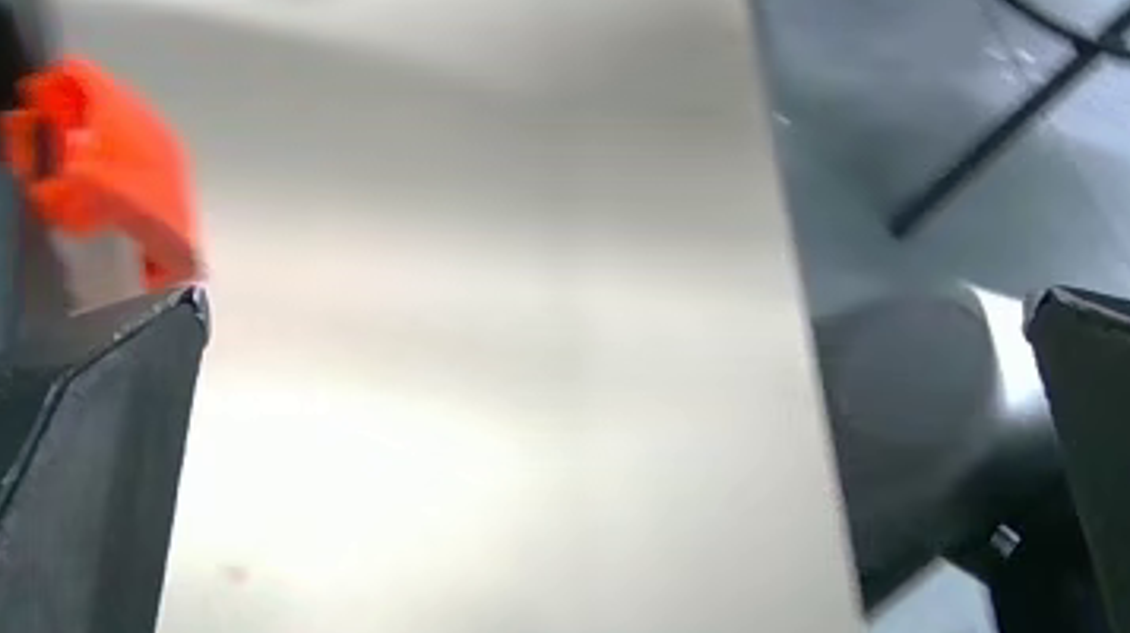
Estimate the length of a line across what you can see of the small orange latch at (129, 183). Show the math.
True size ~ 3.3 cm
Endpoints: (19, 107), (193, 228)
Apparent size = sqrt((193 - 19)**2 + (228 - 107)**2) = 212 px
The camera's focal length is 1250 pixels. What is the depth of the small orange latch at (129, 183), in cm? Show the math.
Depth = focal length * true size / apparent size = 1250 * 3.3 / 212 = 19.5 cm
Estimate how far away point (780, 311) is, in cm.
26.4
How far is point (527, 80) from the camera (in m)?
0.295
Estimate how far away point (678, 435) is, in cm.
24.0
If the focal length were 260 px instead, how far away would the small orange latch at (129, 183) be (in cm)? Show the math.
Depth = focal length * true size / apparent size = 260 * 3.3 / 212 = 4.0 cm
